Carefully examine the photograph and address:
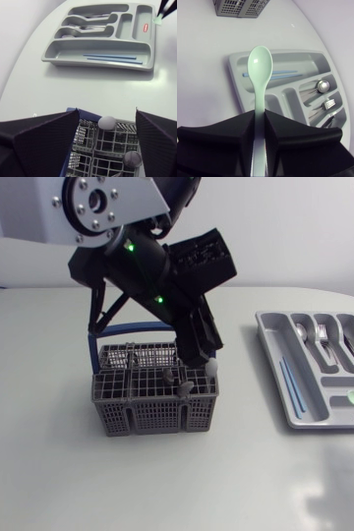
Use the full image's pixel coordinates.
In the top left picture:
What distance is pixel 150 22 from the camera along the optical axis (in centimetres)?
41.9

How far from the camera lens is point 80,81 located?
436 millimetres

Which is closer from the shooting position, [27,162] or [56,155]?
[27,162]

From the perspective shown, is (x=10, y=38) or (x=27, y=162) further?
(x=10, y=38)

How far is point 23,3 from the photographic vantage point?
610mm

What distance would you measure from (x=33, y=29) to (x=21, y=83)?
0.35 metres

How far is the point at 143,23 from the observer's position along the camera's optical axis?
0.43 meters

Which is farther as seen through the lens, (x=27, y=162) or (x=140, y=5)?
(x=140, y=5)

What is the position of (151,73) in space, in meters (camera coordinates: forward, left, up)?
(0.355, -0.169, 0.040)

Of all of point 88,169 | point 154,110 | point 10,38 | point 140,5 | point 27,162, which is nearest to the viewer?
point 27,162

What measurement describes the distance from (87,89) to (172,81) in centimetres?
23.7

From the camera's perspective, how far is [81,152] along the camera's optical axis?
228 mm

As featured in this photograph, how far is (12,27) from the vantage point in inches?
23.41

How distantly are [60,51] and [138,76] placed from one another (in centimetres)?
30.5

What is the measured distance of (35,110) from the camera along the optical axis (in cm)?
46.1

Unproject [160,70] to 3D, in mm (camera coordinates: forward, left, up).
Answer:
(347, -193, 49)

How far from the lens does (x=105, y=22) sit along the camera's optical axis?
1.601 feet

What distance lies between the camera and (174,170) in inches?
1.52

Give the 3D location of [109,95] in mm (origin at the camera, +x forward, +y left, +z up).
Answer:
(378, -56, -20)

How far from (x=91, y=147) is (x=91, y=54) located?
31.5 centimetres

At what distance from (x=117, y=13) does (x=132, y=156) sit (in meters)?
0.44

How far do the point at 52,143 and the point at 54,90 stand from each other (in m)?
0.40

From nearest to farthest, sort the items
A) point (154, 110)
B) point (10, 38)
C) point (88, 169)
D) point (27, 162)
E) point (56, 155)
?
1. point (27, 162)
2. point (56, 155)
3. point (88, 169)
4. point (154, 110)
5. point (10, 38)
